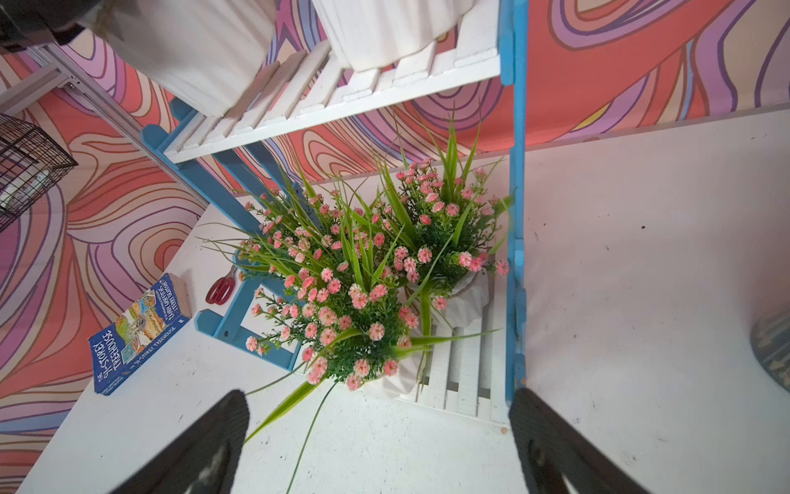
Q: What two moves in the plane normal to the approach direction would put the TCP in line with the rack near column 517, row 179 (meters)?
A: 0.085 to the right; 0.045 up
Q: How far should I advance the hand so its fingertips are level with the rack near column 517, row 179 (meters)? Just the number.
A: 0.112
